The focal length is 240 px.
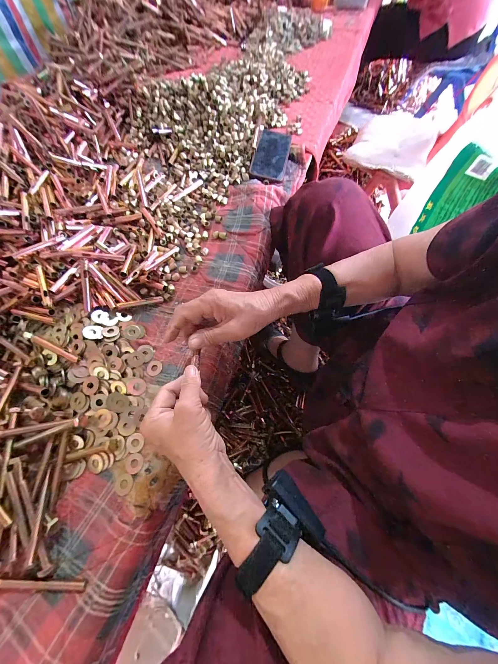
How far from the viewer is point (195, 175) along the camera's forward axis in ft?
1.739

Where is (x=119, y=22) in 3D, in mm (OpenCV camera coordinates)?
(-351, -843, 662)

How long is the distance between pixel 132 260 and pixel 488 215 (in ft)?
1.540

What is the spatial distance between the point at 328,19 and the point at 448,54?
0.587 metres

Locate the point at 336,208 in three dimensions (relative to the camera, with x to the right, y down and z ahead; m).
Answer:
(0.128, -0.182, 0.358)

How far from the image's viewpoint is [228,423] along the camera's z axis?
646 mm

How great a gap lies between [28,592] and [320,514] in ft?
1.125

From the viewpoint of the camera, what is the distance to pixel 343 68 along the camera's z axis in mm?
725

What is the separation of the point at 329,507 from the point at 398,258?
329 mm

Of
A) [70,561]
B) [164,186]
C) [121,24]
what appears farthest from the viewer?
[121,24]

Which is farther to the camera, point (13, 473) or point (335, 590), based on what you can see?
point (13, 473)

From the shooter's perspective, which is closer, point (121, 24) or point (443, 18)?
point (121, 24)

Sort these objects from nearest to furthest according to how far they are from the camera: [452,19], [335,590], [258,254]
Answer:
[335,590]
[258,254]
[452,19]

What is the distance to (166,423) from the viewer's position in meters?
0.248

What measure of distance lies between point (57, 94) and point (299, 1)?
1036mm

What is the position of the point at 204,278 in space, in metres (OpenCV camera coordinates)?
(-0.079, -0.094, 0.432)

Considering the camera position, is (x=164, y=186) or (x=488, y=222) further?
(x=164, y=186)

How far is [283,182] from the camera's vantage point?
1.681ft

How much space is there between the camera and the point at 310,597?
0.188m

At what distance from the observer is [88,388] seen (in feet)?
1.159

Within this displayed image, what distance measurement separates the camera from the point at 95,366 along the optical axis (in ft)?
1.178

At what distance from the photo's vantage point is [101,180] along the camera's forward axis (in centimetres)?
50.0

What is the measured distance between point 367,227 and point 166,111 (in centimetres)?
55.7
